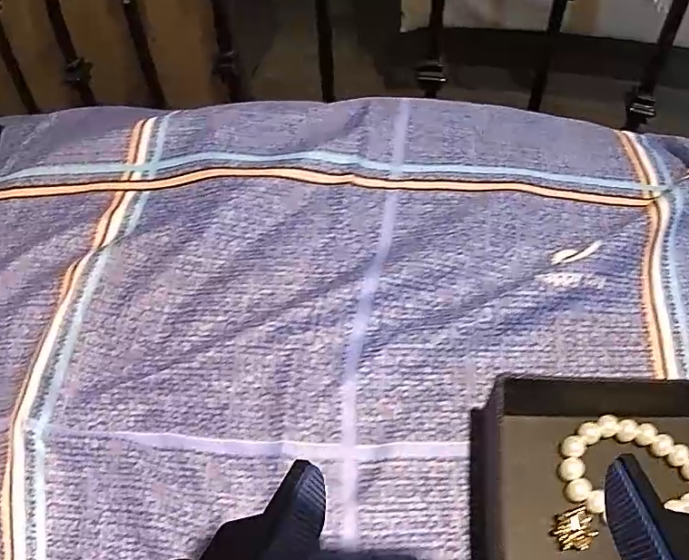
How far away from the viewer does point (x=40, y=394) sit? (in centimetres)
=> 24.0 centimetres
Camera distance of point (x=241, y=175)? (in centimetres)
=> 30.5 centimetres
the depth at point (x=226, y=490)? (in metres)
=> 0.214 metres
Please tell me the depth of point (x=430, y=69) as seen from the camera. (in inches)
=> 21.6 inches
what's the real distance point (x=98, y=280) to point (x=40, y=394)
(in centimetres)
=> 6.7 centimetres
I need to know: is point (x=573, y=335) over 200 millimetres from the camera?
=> yep
